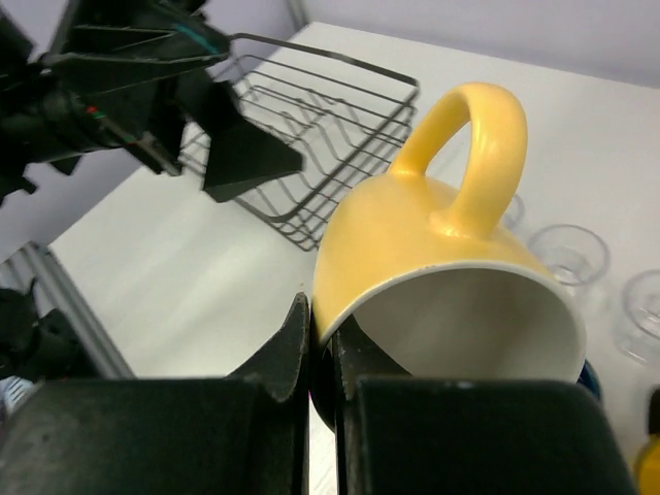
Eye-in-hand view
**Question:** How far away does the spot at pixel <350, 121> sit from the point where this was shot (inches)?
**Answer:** 24.6 inches

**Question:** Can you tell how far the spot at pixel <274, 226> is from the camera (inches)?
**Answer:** 21.6 inches

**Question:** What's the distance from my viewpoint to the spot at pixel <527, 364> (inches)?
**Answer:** 5.3 inches

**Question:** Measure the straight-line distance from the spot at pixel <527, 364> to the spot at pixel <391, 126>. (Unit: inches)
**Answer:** 20.7 inches

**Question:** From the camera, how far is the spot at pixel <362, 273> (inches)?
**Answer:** 4.2 inches

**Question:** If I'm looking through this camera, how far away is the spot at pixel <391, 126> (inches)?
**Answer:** 24.0 inches

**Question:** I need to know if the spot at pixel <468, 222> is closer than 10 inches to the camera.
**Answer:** yes

